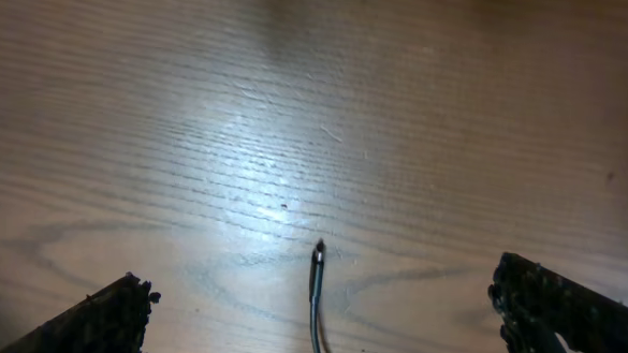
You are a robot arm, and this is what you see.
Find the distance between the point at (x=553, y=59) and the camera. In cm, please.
16.5 centimeters
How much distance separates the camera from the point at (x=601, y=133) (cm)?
18.3 centimeters
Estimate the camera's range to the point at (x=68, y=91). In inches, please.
6.7 inches
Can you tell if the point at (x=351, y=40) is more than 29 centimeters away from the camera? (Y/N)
N
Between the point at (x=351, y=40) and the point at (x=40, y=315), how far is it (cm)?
28.8 centimeters
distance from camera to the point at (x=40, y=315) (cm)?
25.0 centimeters
